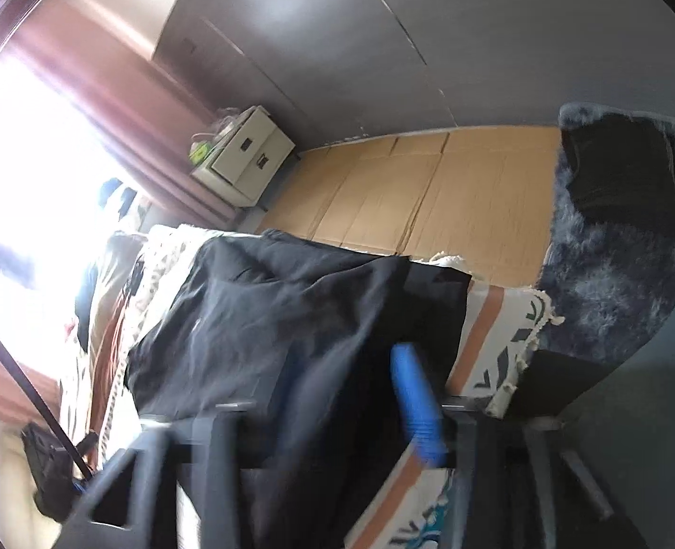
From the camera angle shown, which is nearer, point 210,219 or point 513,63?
point 513,63

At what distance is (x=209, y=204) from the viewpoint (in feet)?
5.199

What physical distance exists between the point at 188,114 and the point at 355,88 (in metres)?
1.080

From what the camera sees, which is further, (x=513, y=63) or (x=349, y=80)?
(x=349, y=80)

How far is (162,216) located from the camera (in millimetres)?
1547

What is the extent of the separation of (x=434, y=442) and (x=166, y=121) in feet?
6.306

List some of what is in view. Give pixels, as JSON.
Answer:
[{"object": "black garment", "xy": [282, 315]}, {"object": "shaggy grey rug", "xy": [614, 263]}, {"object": "cover", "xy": [495, 334]}, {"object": "small cream drawer cabinet", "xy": [249, 153]}]

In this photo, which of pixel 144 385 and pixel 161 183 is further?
pixel 161 183

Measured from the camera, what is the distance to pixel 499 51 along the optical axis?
0.646 meters

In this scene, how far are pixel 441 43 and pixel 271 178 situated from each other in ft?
3.734

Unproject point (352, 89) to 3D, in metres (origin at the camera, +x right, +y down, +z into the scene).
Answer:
(0.059, -0.792, 1.116)

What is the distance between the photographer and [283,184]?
5.493ft

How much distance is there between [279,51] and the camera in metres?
1.035

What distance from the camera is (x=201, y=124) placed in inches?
61.08

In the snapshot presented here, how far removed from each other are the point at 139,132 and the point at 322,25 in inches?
44.62

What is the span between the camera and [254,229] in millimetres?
1671

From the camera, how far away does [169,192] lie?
1.441 m

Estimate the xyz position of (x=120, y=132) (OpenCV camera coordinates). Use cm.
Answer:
(-118.5, -77.9, 119.2)
